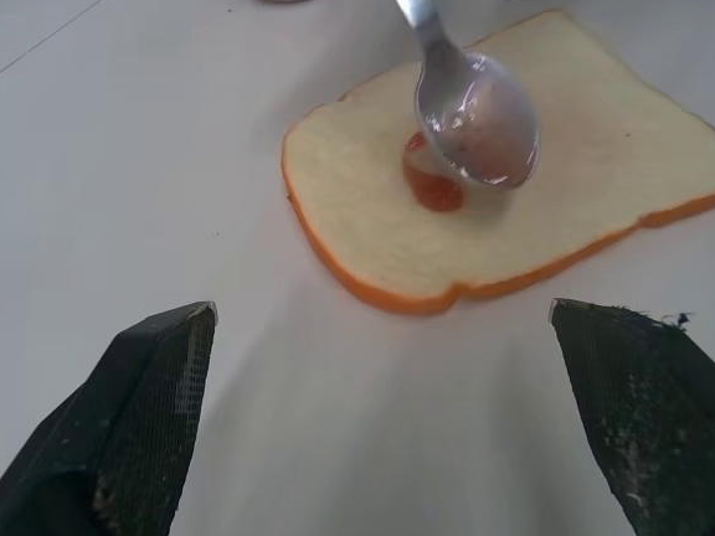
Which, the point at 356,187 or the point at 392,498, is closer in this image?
the point at 392,498

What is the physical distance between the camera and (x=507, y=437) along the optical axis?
12.6 cm

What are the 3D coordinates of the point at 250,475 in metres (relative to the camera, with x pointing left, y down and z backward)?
(0.029, 0.056, -0.128)

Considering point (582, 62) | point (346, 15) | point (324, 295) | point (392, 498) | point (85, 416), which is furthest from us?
point (346, 15)

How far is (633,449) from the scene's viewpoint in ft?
0.245

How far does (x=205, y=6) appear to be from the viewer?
0.883ft

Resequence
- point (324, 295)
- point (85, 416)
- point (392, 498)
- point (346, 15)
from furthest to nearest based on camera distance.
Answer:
point (346, 15)
point (324, 295)
point (392, 498)
point (85, 416)

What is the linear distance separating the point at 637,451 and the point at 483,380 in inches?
2.53

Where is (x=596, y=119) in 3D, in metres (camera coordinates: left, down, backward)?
(-0.084, -0.052, -0.175)

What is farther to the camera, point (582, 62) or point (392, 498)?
point (582, 62)

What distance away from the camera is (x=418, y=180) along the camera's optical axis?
0.556 feet

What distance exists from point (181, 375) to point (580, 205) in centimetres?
13.1

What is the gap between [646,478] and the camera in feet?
0.235

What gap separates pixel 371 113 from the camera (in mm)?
192

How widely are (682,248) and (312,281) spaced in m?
0.118

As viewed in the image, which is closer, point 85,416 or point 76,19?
point 85,416

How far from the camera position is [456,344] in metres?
0.145

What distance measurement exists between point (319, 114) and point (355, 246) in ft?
0.209

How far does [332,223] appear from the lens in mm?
164

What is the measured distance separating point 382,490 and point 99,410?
0.276 ft

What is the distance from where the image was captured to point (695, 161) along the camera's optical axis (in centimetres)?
16.0

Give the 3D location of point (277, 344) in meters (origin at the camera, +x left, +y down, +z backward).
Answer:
(0.025, 0.024, -0.152)

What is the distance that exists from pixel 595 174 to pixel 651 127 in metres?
0.030
